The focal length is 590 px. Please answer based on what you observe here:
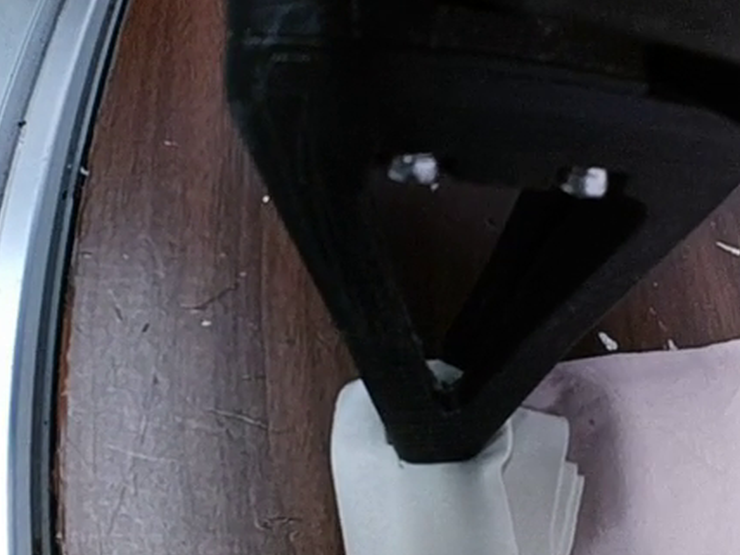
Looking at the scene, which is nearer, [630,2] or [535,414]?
[630,2]

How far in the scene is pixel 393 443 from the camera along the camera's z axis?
0.104 m

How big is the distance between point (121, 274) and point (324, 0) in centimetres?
9.6

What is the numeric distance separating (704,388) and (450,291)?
69 mm

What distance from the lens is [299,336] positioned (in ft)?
0.413

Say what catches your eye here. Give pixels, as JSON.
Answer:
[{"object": "white band", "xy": [415, 540]}]

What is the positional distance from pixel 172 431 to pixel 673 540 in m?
0.112

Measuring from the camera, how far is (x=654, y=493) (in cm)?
11.4

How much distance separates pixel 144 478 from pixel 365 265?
0.242 ft

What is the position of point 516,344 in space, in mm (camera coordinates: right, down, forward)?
(22, 10, 88)

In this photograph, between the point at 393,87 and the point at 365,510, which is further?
the point at 365,510

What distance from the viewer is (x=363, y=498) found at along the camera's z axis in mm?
107

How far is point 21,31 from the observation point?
149 mm

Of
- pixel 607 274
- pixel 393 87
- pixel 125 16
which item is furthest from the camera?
pixel 125 16

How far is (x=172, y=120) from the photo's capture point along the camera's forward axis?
5.66 inches

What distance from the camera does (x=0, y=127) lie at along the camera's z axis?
13.6 cm

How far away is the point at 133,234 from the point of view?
0.427 feet

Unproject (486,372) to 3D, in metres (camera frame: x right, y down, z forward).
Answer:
(0.019, 0.016, 0.094)
